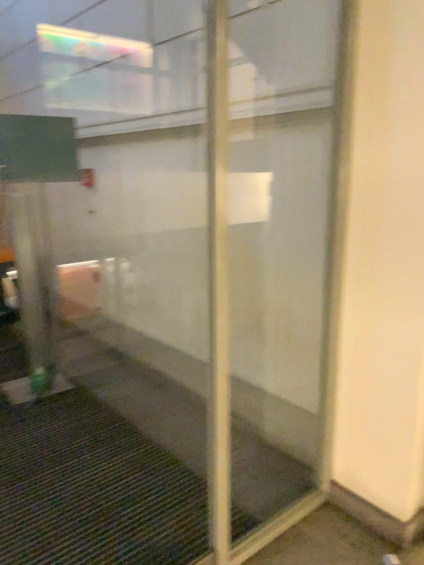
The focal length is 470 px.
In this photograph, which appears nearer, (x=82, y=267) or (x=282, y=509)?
(x=282, y=509)

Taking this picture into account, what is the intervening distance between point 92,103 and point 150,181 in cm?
97

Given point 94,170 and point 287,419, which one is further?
point 94,170

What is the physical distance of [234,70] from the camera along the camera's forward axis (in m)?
2.42

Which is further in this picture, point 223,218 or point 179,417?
point 179,417

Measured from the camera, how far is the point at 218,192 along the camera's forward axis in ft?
4.83

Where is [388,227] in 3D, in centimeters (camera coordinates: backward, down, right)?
(-178, -19, 67)

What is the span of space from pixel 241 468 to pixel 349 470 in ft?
1.85

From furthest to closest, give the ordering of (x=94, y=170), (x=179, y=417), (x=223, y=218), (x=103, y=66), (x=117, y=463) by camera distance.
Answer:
(x=94, y=170)
(x=103, y=66)
(x=179, y=417)
(x=117, y=463)
(x=223, y=218)

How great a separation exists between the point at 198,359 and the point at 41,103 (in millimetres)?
2963

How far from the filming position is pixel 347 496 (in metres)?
2.09

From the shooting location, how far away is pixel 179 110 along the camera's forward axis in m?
2.84

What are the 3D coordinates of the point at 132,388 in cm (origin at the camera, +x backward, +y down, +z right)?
(-324, 77, -54)

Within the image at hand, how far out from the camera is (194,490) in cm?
222

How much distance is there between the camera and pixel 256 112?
2.30m

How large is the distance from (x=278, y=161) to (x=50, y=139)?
4.97 ft

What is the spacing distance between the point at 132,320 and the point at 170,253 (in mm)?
837

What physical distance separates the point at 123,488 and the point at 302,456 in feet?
3.07

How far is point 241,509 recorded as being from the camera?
6.84 ft

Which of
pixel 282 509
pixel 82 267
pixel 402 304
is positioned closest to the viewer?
pixel 402 304

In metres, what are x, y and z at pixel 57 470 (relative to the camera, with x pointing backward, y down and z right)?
(-2.38, 0.98, -0.78)

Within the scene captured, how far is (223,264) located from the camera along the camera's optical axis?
1514 mm

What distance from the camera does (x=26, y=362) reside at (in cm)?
373
